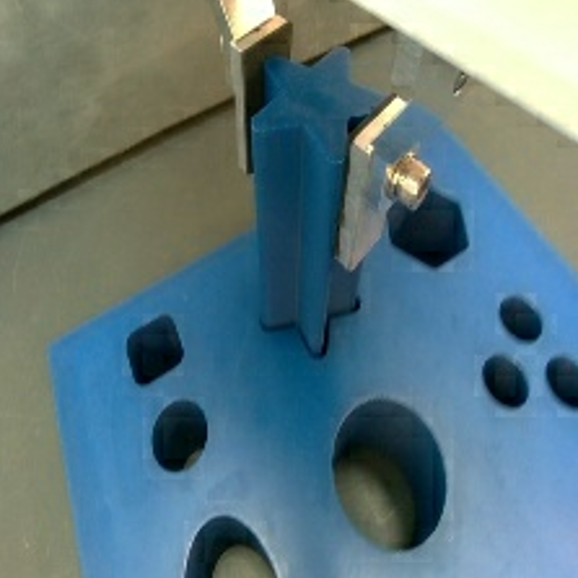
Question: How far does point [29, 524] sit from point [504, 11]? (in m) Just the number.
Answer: 0.242

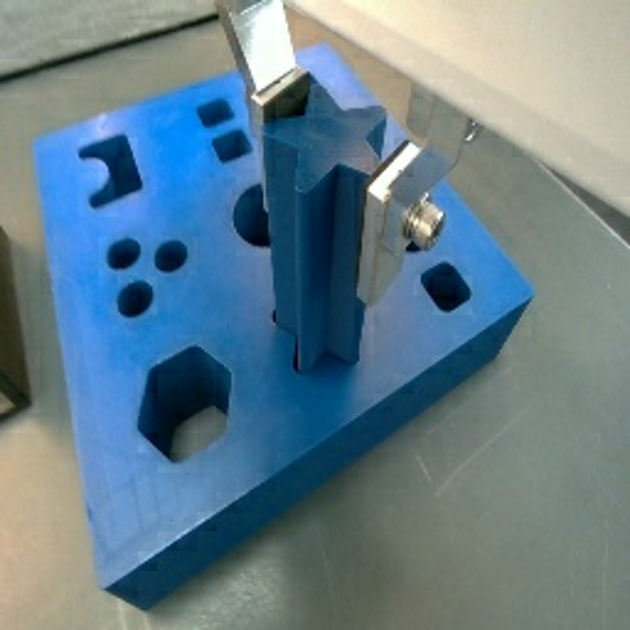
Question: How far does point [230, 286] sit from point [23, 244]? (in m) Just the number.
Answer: 0.193

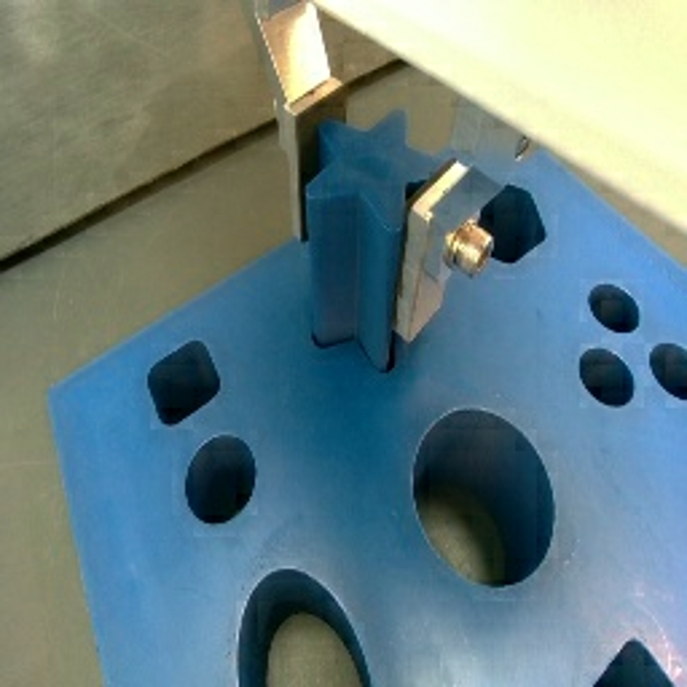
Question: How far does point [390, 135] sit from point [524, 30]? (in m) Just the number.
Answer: 0.064

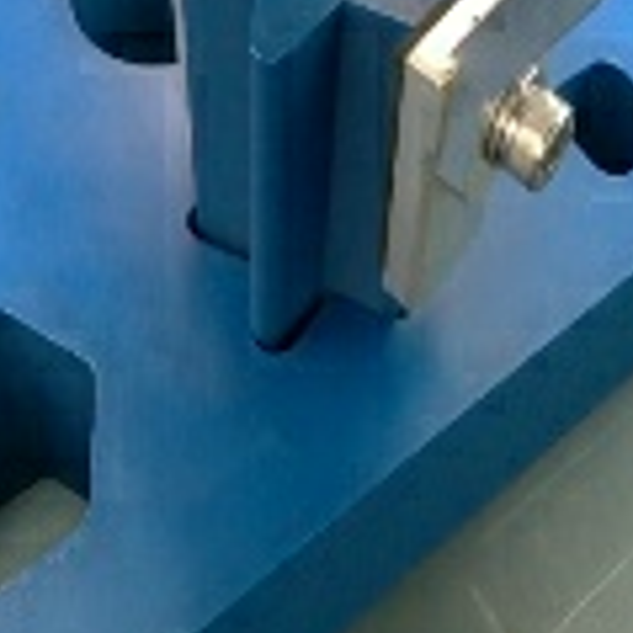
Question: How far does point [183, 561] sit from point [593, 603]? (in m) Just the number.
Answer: 0.101

